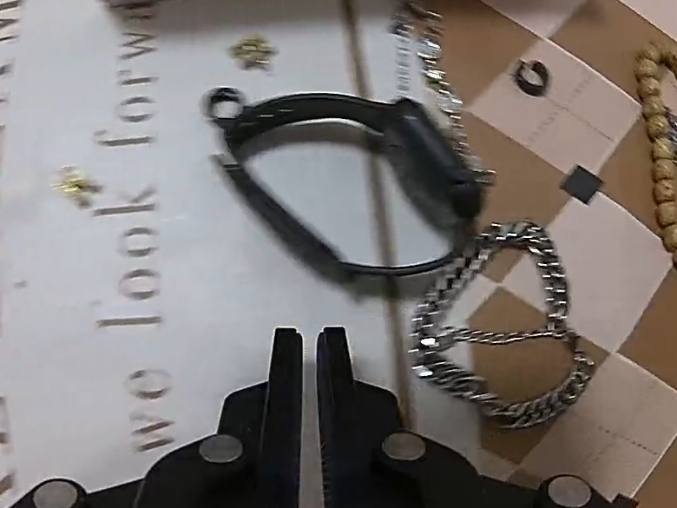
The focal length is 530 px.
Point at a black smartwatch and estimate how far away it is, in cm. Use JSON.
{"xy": [437, 180], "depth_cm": 14.7}
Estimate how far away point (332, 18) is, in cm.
18.2
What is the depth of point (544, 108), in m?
0.179
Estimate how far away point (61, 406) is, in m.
0.142
